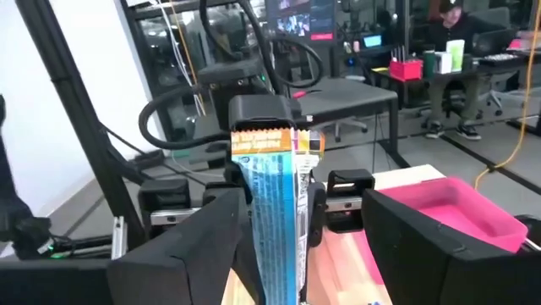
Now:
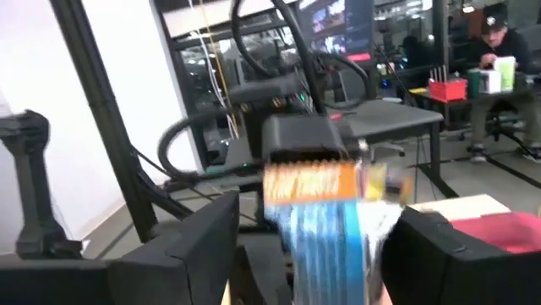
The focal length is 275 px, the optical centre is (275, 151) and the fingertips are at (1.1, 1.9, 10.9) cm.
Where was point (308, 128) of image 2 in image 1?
[265, 104]
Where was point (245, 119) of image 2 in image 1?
[213, 95]
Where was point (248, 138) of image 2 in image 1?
[217, 113]
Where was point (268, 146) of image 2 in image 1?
[233, 119]
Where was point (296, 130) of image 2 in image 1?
[256, 106]
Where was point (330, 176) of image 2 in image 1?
[275, 137]
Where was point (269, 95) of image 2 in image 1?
[234, 76]
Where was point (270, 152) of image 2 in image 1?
[235, 123]
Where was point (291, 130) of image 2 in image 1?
[252, 106]
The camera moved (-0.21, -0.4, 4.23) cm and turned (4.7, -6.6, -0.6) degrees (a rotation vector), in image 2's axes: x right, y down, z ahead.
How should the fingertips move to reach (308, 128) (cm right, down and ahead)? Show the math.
Same point in image 1: (265, 104)
Lens distortion: small, but there's too little parallax to triangulate reliably
Depth ~ 17.3 cm
Right of the camera = (x - centre x) * depth / focal length = (308 - 275) * 17.3 / 275 = 2.1 cm
Down from the camera = (y - centre y) * depth / focal length = (128 - 151) * 17.3 / 275 = -1.4 cm
From the fingertips = (right, down, depth) - fingertips = (2.1, -1.4, 17.3) - (1.1, 1.9, 10.9) = (1.0, -3.3, 6.4) cm
Between the fingers? no
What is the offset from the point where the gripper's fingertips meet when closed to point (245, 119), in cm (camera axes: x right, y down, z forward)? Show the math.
Same point in image 1: (213, 95)
Lens distortion: small
With the camera's turn undone = (213, 95) rotated by (-4.7, 6.6, 0.6) degrees = (247, 119)
Disparity in x = 247 - 245 = 2 px, too small to triangulate
Depth ~ 22.7 cm
Right of the camera = (x - centre x) * depth / focal length = (245 - 275) * 22.7 / 275 = -2.5 cm
Down from the camera = (y - centre y) * depth / focal length = (119 - 151) * 22.7 / 275 = -2.6 cm
From the fingertips = (right, down, depth) - fingertips = (-2.5, -2.6, 22.7) - (1.1, 1.9, 10.9) = (-3.6, -4.5, 11.8) cm
Between the fingers? no
